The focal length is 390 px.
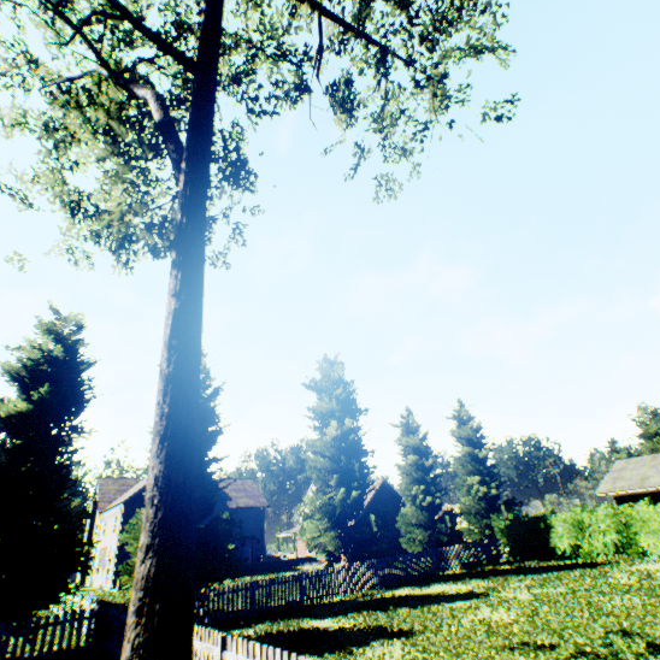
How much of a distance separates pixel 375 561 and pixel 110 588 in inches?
1078

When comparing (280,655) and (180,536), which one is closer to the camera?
(180,536)

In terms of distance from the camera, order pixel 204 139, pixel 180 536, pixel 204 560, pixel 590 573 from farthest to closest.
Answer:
pixel 590 573, pixel 204 560, pixel 204 139, pixel 180 536

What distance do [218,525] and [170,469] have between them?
13916mm

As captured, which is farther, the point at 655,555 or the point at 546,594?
the point at 655,555

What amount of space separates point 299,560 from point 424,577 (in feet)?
77.5

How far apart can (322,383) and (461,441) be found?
52.2 ft

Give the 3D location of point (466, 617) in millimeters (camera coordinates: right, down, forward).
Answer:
(4356, 9182, 12312)

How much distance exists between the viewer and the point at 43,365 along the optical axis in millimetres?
15069

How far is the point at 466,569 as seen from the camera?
23.8 m

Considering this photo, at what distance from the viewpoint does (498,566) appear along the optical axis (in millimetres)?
23436

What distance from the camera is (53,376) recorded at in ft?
49.5

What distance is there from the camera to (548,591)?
48.0 ft

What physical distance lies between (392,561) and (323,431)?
26.4ft

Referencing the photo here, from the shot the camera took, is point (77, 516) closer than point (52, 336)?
Yes

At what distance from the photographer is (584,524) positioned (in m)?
23.9

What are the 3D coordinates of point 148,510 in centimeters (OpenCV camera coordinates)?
(-223, 222, 471)

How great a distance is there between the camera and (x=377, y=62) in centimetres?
1083

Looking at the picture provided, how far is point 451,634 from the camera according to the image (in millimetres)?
10234

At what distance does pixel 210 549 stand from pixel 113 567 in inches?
975

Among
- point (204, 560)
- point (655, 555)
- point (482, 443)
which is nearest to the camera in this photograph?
point (204, 560)

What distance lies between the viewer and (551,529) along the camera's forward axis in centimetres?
2527

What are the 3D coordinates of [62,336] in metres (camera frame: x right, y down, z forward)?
(-11.29, 0.29, 16.10)
